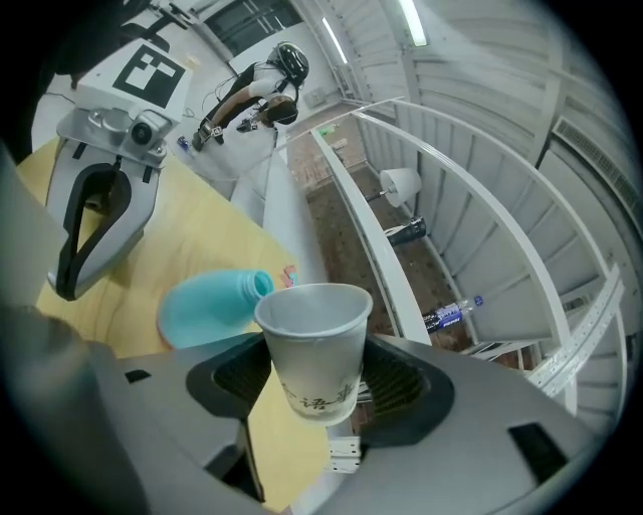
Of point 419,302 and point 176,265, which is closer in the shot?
point 176,265

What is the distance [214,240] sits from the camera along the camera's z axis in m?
0.236

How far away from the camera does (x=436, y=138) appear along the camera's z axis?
0.766m

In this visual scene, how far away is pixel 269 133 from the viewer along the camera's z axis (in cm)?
345.4

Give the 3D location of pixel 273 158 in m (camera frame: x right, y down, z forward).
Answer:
(-0.380, -0.846, 1.141)

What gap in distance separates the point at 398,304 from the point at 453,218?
0.601 meters

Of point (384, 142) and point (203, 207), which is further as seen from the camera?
point (384, 142)

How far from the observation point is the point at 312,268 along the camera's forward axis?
3.188ft

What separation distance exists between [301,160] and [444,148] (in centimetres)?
215.2

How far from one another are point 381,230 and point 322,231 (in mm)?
1010

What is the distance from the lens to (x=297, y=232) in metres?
0.996

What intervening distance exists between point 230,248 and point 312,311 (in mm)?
235

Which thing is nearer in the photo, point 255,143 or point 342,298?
point 342,298

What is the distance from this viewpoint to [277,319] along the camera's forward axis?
0.316ft

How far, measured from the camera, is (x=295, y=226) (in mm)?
1010

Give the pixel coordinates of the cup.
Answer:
(313, 347)

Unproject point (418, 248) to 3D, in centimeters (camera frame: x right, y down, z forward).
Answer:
(70.3, -6.1, 95.9)

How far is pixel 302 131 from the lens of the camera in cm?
323.2
